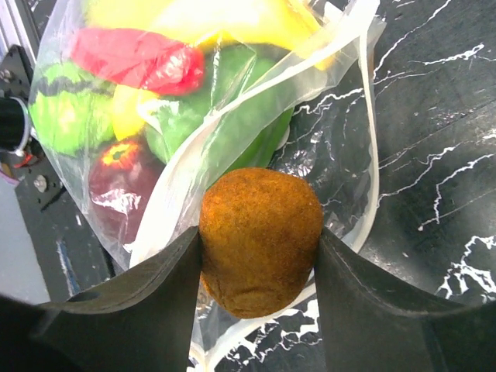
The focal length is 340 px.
If the photo were mistakenly rotated 180 degrees and then flipped top-to-bottom, which side of centre would the dark red round fruit at (125, 170) be on, left or right? Answer in JSON. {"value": "right"}
Suppose one were moved onto the camera's line of sight to the other, both keeping their distances. Which of the red chili at (132, 57) or the brown fruit at (260, 212) would do the blocking? Answer in JSON. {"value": "the brown fruit"}
To centre the dark red round fruit at (125, 170) by extending the frame, which side should I extend, right or left? Answer in JSON. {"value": "left"}
Which side of the brown fruit at (260, 212) is the red chili at (132, 57) not on, right or left? Answer in JSON. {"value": "right"}
If some code reports x(the red chili at (132, 57)) > x(the brown fruit at (260, 212)) for this photo, which way across the image, right or left, does its x-axis run? Answer in JSON. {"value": "left"}
